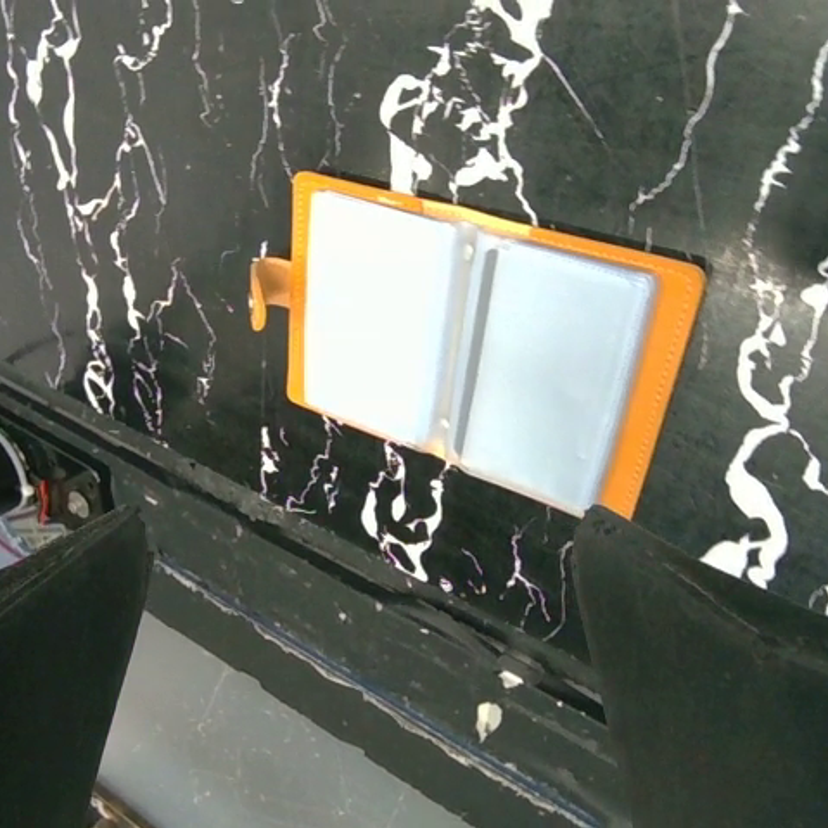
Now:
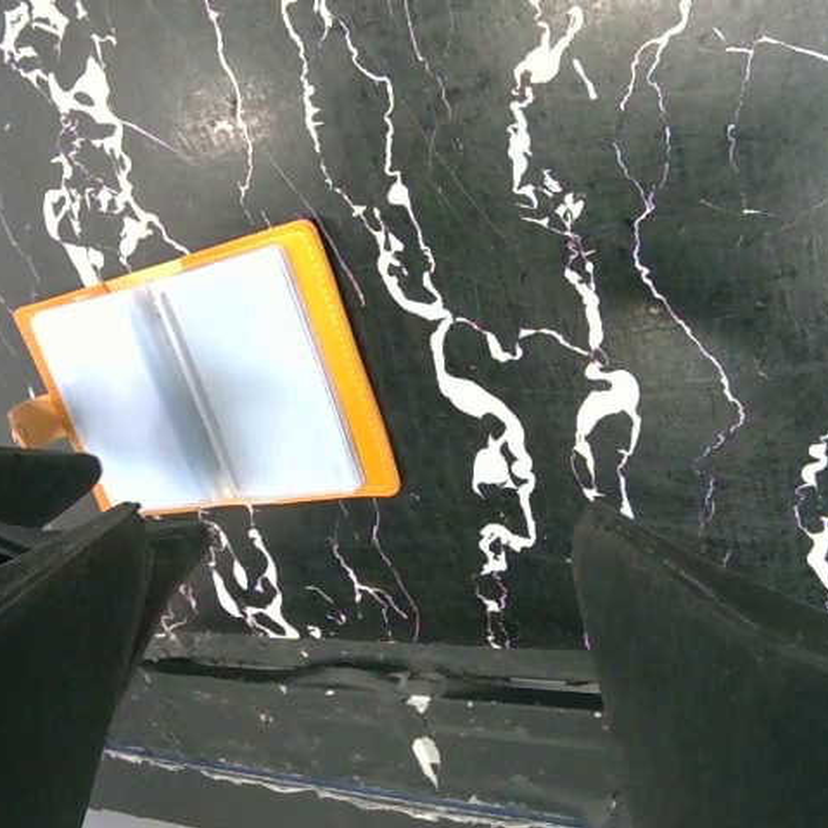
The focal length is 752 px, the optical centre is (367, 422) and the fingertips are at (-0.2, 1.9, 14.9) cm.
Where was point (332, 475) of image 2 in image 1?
[563, 487]
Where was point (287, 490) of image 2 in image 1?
[505, 474]
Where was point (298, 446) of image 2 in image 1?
[543, 448]
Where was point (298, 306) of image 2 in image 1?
[635, 340]
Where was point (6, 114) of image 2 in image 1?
out of view
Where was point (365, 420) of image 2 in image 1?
[633, 465]
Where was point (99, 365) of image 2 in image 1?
[369, 274]
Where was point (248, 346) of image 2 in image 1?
[554, 344]
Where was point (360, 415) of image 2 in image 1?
[631, 459]
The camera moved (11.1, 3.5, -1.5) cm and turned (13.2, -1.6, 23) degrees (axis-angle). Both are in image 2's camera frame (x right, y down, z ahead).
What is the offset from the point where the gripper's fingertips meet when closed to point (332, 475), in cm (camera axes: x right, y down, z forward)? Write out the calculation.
Match in image 1: (563, 487)
Lens distortion: small
With the camera's turn undone = (563, 487) rotated by (-13.2, 1.6, -23) degrees = (638, 573)
Parallax in x = 638 − 332 = 306 px
Pixels from centre = 638 − 367 = 271 px
Depth = (focal length × move right − pixels from centre × move ahead) / parallax = (752 × 11.1 − 271 × (-1.5)) / 306 = (8347.2 − (-406.5)) / 306 = 8753.7 / 306 = 28.6 cm
Right of the camera = (x − centre x) × depth / focal length = (332 − 367) × 28.6 / 752 = -1.3 cm
Down from the camera = (y − centre y) × depth / focal length = (475 − 422) × 28.6 / 752 = 2.0 cm
Offset = (right, down, depth) − fingertips = (-1.3, 2.0, 28.6) − (-0.2, 1.9, 14.9) = (-1.1, 0.1, 13.7) cm
Between the fingers? no
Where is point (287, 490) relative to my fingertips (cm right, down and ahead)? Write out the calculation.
Match in image 1: (505, 474)
Lens distortion: small
With the camera's turn undone = (505, 474) rotated by (-13.2, 1.6, -23) degrees = (577, 584)
Parallax in x = 577 − 287 = 290 px
Pixels from centre = 577 − 367 = 210 px
Depth = (focal length × move right − pixels from centre × move ahead) / parallax = (752 × 11.1 − 210 × (-1.5)) / 290 = (8347.2 − (-315)) / 290 = 8662.2 / 290 = 29.9 cm
Right of the camera = (x − centre x) × depth / focal length = (287 − 367) × 29.9 / 752 = -3.2 cm
Down from the camera = (y − centre y) × depth / focal length = (490 − 422) × 29.9 / 752 = 2.7 cm
Offset = (right, down, depth) − fingertips = (-3.2, 2.7, 29.9) − (-0.2, 1.9, 14.9) = (-3.0, 0.8, 15.0) cm
Between the fingers? no
